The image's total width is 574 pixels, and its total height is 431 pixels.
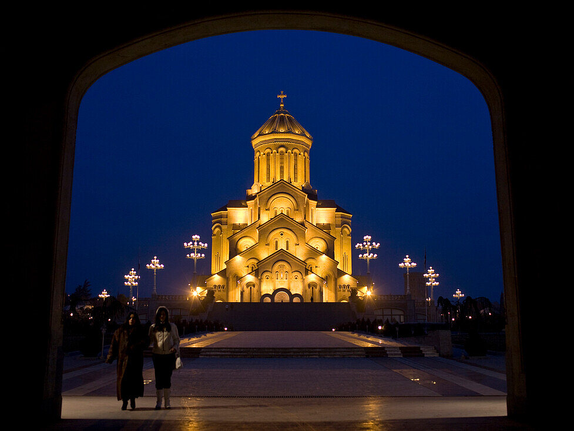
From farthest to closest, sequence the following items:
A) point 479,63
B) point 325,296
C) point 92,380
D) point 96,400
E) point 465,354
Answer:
point 325,296
point 465,354
point 92,380
point 96,400
point 479,63

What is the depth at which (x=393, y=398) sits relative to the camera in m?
8.00

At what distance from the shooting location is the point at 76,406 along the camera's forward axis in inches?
281

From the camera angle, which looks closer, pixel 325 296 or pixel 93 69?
pixel 93 69

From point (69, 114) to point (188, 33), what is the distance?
1639mm

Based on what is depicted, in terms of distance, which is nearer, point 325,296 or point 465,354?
point 465,354

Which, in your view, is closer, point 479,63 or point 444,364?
point 479,63

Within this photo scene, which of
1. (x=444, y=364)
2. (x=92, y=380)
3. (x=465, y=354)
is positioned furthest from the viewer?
(x=465, y=354)

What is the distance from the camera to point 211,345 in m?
17.8

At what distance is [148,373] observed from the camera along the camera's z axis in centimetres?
1173

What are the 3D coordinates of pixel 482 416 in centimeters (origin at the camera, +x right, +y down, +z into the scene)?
(221, 227, 608)

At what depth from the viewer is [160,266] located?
4453cm

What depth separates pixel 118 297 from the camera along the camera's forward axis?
3250 cm

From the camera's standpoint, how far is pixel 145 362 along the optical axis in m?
14.8

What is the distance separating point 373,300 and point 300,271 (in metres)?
6.30

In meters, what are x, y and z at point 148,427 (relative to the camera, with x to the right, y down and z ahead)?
(-1.44, 2.19, 5.57)

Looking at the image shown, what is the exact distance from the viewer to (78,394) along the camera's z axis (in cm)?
863

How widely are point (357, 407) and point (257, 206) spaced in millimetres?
43711

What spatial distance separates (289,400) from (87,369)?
24.6 ft

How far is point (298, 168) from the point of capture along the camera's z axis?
5407 centimetres

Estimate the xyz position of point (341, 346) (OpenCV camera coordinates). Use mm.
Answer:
(1760, 4248, 17489)

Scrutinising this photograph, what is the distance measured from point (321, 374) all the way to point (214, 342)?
9.18 metres

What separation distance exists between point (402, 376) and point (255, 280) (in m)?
31.7
